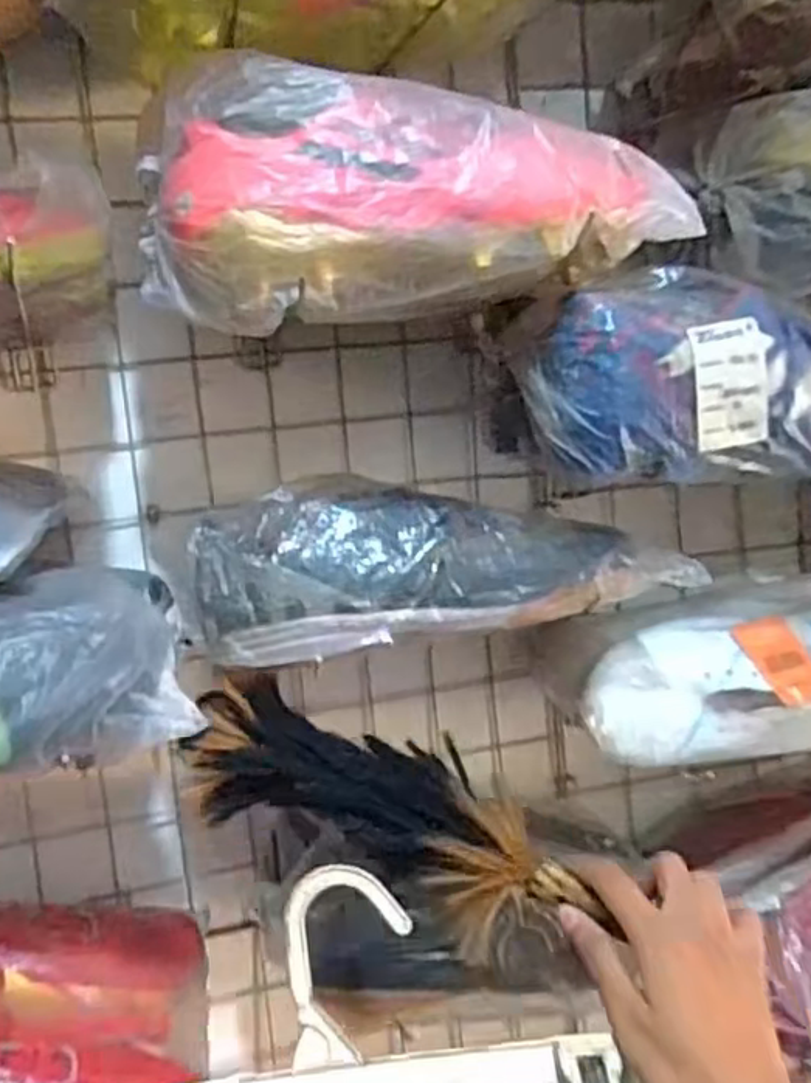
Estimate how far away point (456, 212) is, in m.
0.424
